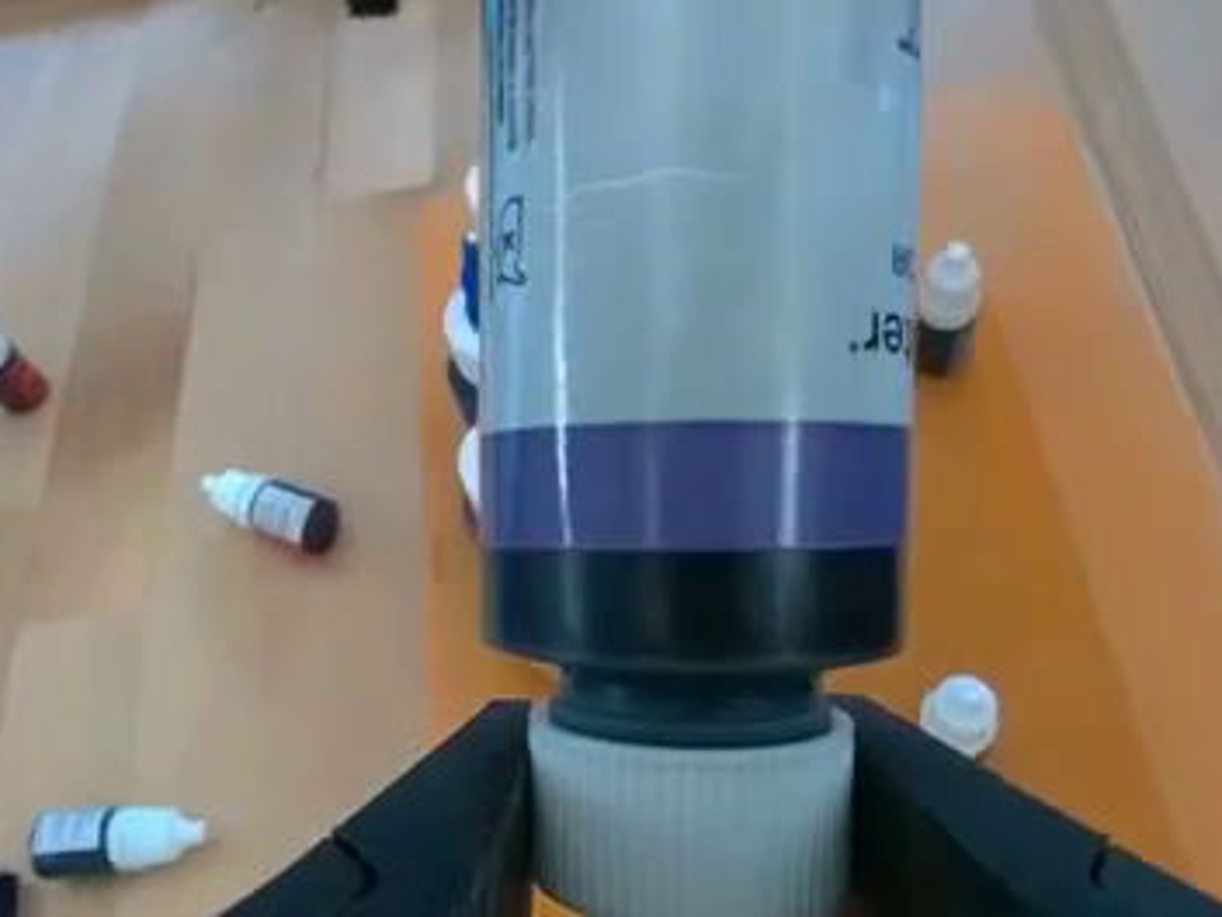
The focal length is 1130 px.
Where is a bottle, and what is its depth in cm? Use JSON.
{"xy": [88, 838], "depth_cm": 31.0}
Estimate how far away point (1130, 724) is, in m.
0.295
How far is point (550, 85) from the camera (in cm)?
8.3
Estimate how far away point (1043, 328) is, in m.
0.359
